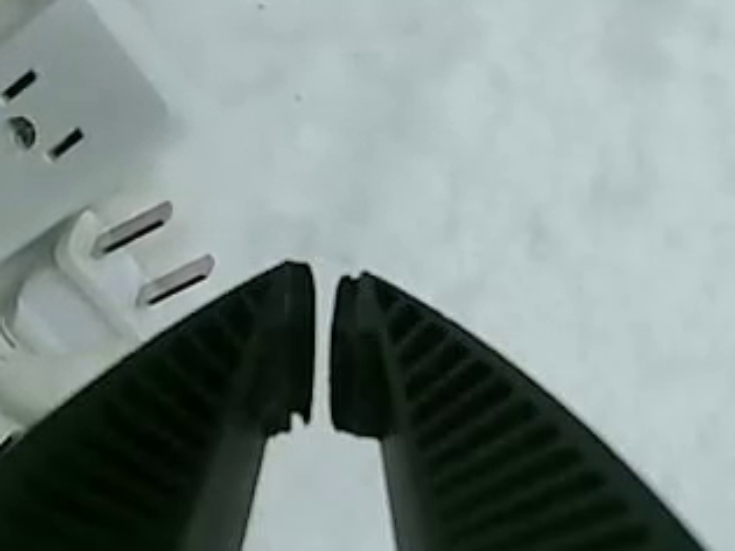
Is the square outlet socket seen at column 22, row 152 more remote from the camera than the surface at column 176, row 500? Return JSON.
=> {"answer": true}
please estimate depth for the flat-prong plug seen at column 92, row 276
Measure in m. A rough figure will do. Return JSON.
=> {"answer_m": 0.18}
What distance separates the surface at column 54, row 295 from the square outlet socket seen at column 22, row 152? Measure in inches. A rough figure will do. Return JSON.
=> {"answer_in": 1}
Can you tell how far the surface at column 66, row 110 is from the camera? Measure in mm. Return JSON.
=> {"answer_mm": 171}
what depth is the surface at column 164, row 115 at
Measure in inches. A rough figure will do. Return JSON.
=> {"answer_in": 7}
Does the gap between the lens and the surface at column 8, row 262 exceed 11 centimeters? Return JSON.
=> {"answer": true}
